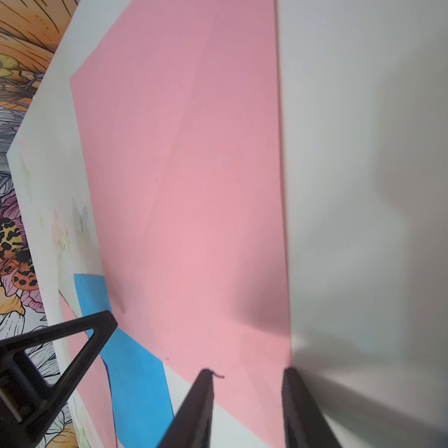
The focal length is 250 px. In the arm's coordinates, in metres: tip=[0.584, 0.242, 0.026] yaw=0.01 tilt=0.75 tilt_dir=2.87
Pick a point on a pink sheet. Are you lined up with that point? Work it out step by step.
Pink sheet: pixel (176, 95)
Spot straight below the gripper: (270, 357)
Offset right in the picture ≈ -0.050 m
Offset up in the picture ≈ 0.099 m
Picture right, in the arm's axes = (cos(yaw), sin(yaw)) = (cos(0.01), sin(0.01)) = (1.000, 0.010)
Picture up, in the arm's axes = (-sin(yaw), cos(yaw)) = (-0.010, 1.000)
Move = offset right * picture right + offset up * picture up = -0.050 * (1.000, 0.010) + 0.099 * (-0.010, 1.000) = (-0.051, 0.099) m
New position = tip + move = (0.584, 0.242) + (-0.051, 0.099) = (0.533, 0.341) m
Distance to move = sqrt((-0.051)^2 + 0.099^2) = 0.111 m
Lined up (within 0.02 m)? 0.111 >= 0.02, so no
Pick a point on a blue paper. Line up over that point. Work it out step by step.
Blue paper: pixel (136, 370)
Spot straight below the gripper: (270, 357)
Offset right in the picture ≈ -0.141 m
Offset up in the picture ≈ -0.091 m
Picture right, in the arm's axes = (cos(yaw), sin(yaw)) = (cos(0.01), sin(0.01)) = (1.000, 0.010)
Picture up, in the arm's axes = (-sin(yaw), cos(yaw)) = (-0.010, 1.000)
Move = offset right * picture right + offset up * picture up = -0.141 * (1.000, 0.010) + (-0.091) * (-0.010, 1.000) = (-0.140, -0.092) m
New position = tip + move = (0.584, 0.242) + (-0.140, -0.092) = (0.444, 0.150) m
Distance to move = sqrt((-0.140)^2 + (-0.092)^2) = 0.168 m
Lined up to begin with (within 0.02 m)? 0.168 >= 0.02, so no
